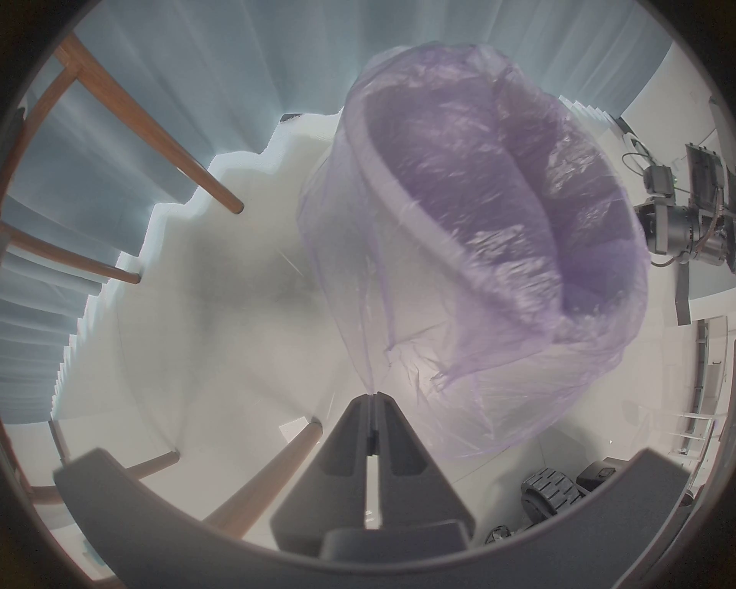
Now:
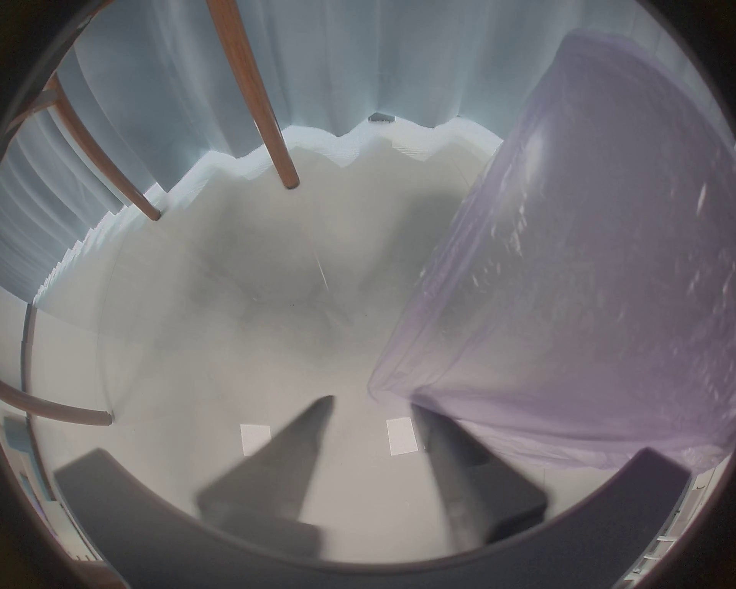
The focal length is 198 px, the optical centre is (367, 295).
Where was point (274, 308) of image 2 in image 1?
[266, 308]
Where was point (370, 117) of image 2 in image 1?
[281, 119]
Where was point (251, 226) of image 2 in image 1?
[222, 254]
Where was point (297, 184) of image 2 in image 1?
[242, 207]
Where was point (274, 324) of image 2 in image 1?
[271, 318]
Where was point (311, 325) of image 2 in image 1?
[296, 308]
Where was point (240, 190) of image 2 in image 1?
[198, 228]
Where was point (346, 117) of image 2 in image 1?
[260, 136]
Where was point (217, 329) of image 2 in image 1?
[232, 341]
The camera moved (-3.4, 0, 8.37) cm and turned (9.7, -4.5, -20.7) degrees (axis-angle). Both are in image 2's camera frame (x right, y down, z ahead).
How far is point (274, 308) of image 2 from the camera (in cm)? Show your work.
Same point in image 1: (266, 308)
Lens distortion: small
Corrected for the turn = (266, 308) rotated by (-9.7, 4.5, 20.7) degrees = (280, 307)
Parallax in x = 280 - 274 = 6 px, too small to triangulate
Estimated depth ≈ 23.3 cm
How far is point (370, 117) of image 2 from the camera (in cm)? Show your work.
Same point in image 1: (281, 119)
Lens distortion: too large to triangulate
Estimated depth ≈ 37.9 cm
